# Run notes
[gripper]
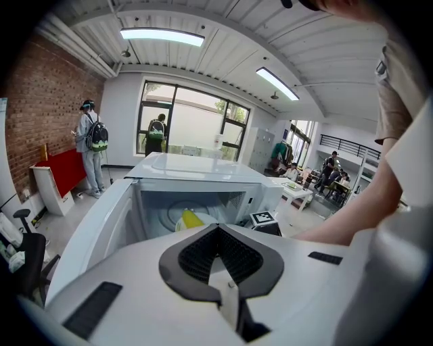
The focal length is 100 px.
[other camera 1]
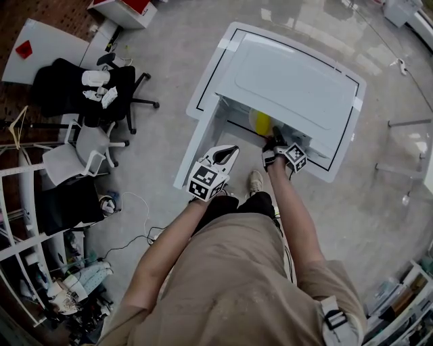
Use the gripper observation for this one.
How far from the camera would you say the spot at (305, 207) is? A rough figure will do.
2.4 metres.

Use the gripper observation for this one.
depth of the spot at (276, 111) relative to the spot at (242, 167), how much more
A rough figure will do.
2.9 metres.

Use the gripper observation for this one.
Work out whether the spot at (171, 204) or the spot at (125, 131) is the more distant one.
The spot at (125, 131).

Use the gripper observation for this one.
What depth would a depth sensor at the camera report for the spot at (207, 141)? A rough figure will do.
3.4 metres.

